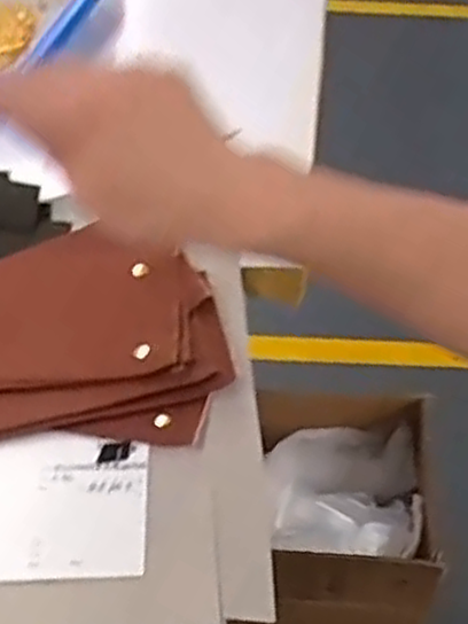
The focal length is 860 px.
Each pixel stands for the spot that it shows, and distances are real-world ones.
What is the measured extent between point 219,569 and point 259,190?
0.741 feet

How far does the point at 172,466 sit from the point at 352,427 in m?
0.605

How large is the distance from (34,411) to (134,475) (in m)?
0.084

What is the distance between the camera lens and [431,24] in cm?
223.5

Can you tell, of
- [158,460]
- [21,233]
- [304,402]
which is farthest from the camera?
[304,402]

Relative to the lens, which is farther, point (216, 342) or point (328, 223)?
point (216, 342)

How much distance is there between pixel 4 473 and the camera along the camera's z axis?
1.835 ft

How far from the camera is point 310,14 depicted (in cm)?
92.1

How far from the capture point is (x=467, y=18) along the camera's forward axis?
86.32 inches

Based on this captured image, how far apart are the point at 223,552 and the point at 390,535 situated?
547mm

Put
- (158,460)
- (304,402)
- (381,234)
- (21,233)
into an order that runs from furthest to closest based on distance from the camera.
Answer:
(304,402)
(21,233)
(158,460)
(381,234)

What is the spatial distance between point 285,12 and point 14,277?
0.452 m

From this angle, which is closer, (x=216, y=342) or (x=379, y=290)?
(x=379, y=290)

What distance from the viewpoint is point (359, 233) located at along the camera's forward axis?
42.4cm

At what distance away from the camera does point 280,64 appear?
984mm

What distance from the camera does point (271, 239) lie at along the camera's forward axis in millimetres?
436

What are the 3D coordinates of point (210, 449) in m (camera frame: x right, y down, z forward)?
(-0.015, 0.092, 0.565)

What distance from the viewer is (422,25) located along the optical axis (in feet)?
7.362

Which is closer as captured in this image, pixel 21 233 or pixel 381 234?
pixel 381 234

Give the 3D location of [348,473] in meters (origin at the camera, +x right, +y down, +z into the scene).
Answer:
(0.151, 0.214, 1.109)

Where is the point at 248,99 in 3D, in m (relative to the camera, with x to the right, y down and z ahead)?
(0.019, -0.246, 1.048)

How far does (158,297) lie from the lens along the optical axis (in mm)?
618

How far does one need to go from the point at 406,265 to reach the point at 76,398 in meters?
0.265
